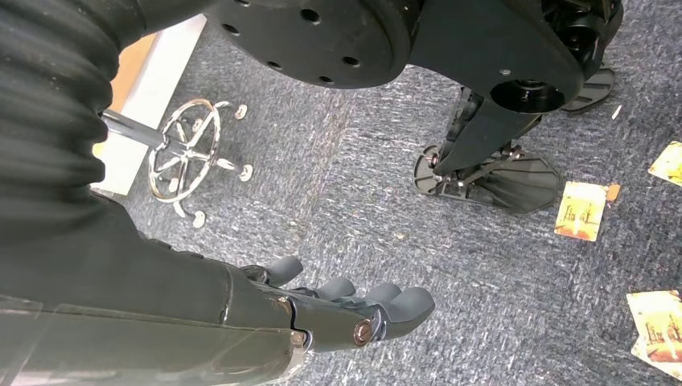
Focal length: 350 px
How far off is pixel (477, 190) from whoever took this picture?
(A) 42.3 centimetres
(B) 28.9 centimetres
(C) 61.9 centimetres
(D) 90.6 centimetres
C
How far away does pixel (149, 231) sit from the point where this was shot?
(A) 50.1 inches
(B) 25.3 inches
A
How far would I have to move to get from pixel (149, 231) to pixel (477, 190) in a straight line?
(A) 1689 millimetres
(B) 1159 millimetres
B
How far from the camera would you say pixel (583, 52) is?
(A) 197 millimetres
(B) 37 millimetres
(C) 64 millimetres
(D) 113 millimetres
A
